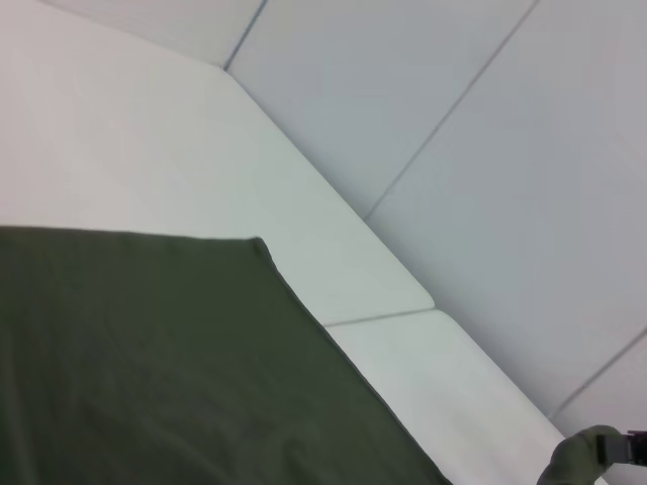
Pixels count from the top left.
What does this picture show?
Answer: It shows dark green fabric spread on a white surface, with a light grey area with thin lines beyond it.
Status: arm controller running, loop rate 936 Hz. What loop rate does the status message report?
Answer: The reported loop rate is 936 Hz.
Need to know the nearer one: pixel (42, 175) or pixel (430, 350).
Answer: Pixel (42, 175).
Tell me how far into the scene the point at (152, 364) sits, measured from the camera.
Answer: 16.9 inches.
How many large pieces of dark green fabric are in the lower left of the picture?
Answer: Just one.
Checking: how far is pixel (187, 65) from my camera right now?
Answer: 39.7 inches.
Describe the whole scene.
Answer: A dark green piece of fabric lies on a pale, plain surface, filling the lower left of the view. Beyond the edge of that surface is a light grey area crossed by thin straight lines. At the lower right, a small dark green, rounded bit of material sits beside a black part at the edge of the picture.
